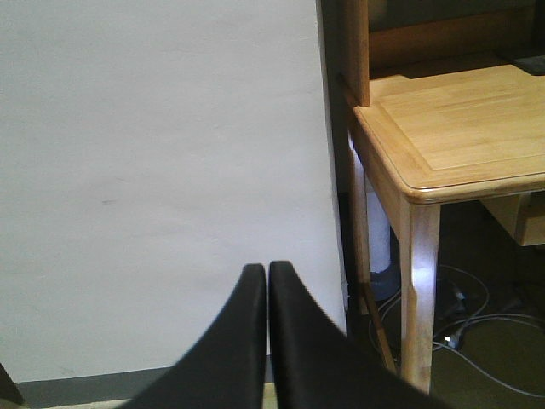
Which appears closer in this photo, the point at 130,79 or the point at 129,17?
the point at 129,17

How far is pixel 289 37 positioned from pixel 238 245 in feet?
1.436

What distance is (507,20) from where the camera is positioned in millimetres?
899

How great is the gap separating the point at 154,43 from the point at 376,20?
1.601ft

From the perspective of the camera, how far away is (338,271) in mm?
951

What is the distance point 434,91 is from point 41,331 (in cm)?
100.8

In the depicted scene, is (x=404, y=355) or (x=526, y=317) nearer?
(x=404, y=355)

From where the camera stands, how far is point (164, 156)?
800 millimetres

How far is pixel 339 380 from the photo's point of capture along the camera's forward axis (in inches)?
2.55

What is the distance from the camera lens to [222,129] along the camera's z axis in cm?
77.6

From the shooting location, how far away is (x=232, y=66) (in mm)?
720

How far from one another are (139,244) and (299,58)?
19.81 inches

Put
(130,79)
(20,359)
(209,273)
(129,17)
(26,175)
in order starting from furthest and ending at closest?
(20,359), (209,273), (26,175), (130,79), (129,17)

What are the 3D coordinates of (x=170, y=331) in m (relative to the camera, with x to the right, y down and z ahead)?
(-0.221, 0.350, 1.023)

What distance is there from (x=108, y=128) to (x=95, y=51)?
0.442 ft

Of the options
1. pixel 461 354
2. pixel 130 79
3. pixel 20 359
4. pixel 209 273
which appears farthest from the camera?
pixel 461 354

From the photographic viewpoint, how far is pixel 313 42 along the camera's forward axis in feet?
2.309

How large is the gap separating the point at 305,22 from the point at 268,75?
0.338 feet

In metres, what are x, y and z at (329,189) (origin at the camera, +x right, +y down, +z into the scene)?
(0.133, 0.006, 0.847)

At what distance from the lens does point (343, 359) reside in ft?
0.235

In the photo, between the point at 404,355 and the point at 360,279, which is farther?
the point at 360,279

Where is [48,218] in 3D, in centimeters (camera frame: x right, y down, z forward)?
(-43.2, 6.5, 85.9)

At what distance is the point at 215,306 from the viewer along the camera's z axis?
3.243 feet
